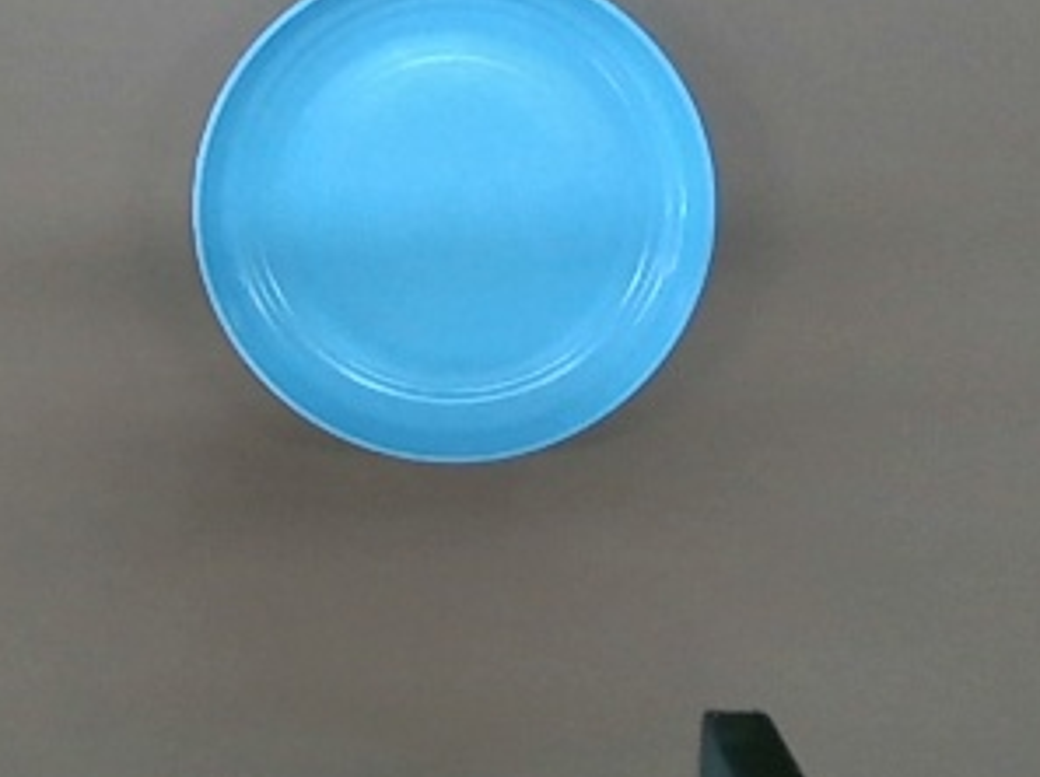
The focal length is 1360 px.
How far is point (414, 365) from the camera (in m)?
0.542
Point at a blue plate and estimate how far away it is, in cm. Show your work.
Pixel: (453, 194)
Edge pixels: (194, 206), (712, 206)
Apparent size = 712 - 194 = 518 px
Actual size ≈ 19.6 cm
Depth = focal length * actual size / apparent size = 1360 * 19.6 / 518 = 51.5 cm
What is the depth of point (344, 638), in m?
0.576
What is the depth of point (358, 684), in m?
0.580
